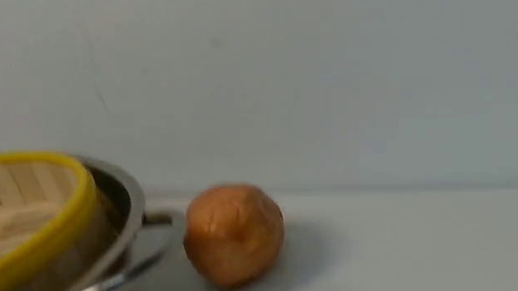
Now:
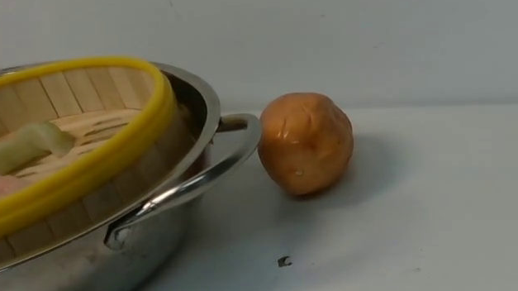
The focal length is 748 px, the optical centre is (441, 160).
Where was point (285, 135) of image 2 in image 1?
[212, 228]
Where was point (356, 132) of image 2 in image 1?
[287, 221]
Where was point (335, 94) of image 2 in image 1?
[265, 183]
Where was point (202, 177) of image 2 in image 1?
[123, 277]
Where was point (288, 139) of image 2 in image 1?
[215, 232]
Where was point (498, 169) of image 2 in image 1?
[428, 256]
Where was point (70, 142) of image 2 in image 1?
out of view
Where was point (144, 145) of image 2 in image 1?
[63, 242]
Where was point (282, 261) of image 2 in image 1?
out of view
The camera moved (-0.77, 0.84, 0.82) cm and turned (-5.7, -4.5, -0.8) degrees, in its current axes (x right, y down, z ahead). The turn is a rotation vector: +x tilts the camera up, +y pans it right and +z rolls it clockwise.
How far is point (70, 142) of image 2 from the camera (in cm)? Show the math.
Same point in image 1: out of view, so can't triangulate
Depth by eye ≈ 47.5 cm
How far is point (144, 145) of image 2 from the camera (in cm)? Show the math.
Same point in image 1: (63, 242)
Lens distortion: small
Corrected for the turn = (63, 242) rotated by (5.7, 4.5, 0.8) degrees = (135, 161)
Shift in y = 161 − 145 = 16 px
Pixels from centre = 161 − 160 = 1 px
Depth = (focal length × move down − pixels from centre × move ahead) / shift = (748 × 0.84 − 1 × 0.82) / 16 = (628.32 − 0.82) / 16 = 627.5 / 16 = 39.2 cm
